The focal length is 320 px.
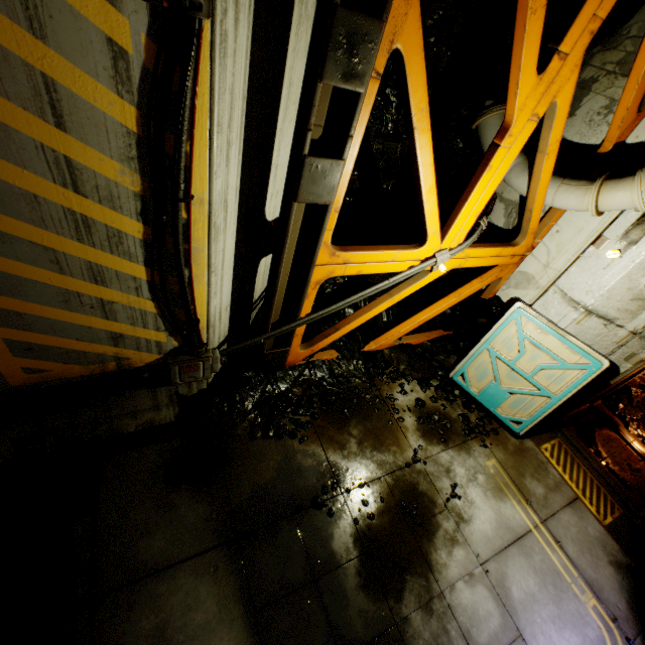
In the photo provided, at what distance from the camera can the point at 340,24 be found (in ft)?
7.82

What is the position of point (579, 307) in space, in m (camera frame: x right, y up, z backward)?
(4.19, 0.24, -5.25)

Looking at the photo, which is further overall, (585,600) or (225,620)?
(585,600)

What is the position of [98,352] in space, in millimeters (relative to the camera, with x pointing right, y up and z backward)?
(-2620, -347, -3768)

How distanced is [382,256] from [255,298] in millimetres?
2212

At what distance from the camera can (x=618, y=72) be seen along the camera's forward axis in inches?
190

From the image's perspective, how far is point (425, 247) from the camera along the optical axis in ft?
15.8

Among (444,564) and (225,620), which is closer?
(225,620)

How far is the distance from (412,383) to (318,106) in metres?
5.12

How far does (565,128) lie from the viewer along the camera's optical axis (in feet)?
18.0

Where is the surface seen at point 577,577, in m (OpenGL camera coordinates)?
(3.72, -3.72, -4.70)

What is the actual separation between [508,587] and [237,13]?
689 cm

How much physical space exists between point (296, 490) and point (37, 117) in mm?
4686

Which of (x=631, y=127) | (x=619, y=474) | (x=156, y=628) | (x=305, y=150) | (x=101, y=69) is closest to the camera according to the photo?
(x=101, y=69)

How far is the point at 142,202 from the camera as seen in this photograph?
277 centimetres

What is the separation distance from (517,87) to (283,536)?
19.4ft

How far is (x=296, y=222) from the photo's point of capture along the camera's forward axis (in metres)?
3.72

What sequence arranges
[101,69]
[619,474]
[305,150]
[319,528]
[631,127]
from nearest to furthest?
[101,69]
[305,150]
[319,528]
[631,127]
[619,474]

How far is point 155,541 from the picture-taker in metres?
3.77

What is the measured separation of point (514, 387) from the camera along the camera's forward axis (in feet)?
19.5

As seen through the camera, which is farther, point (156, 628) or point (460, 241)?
point (460, 241)

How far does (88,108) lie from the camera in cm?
220

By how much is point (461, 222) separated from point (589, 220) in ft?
8.19
